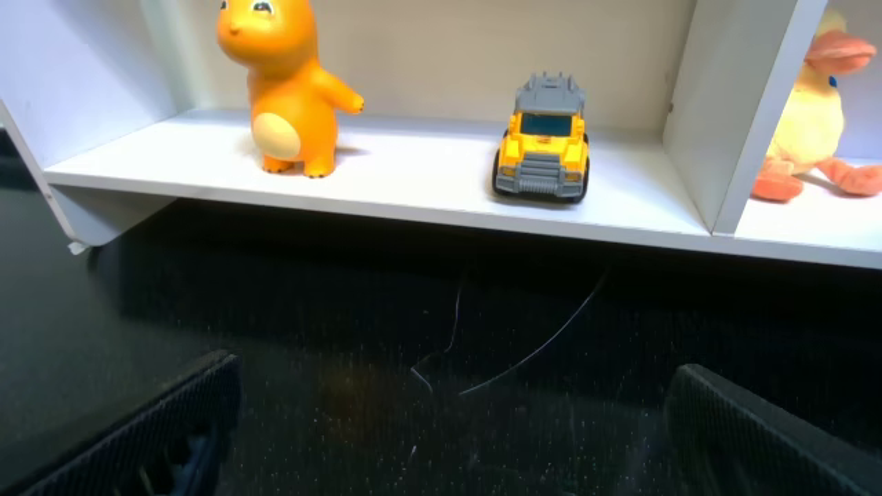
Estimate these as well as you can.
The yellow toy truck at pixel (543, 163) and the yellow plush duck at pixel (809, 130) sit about 19 cm from each other.
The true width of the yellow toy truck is 5 cm.
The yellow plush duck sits 30 cm from the camera.
